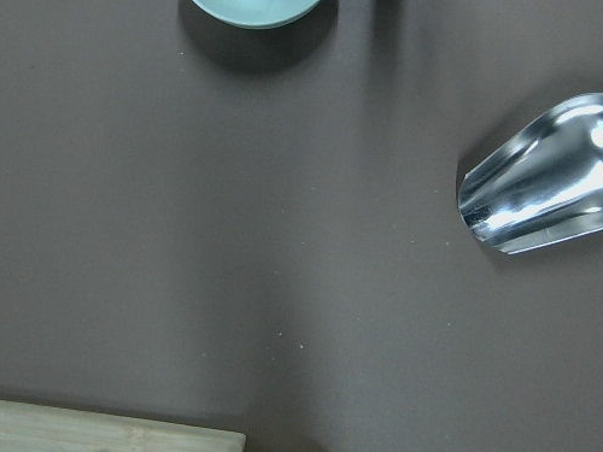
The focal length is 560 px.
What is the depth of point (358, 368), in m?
0.444
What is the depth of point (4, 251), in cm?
47.4
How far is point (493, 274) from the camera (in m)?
0.442
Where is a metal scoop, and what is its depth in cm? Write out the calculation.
Location: (565, 187)
Endpoints: (546, 111), (587, 233)
Size in the image = √((587 − 546)² + (233 − 111)²) = 129 px
Physical size ≈ 9.4 cm
Distance = focal length × physical size / size in the image = 560 × 9.4 / 129 = 40.8 cm
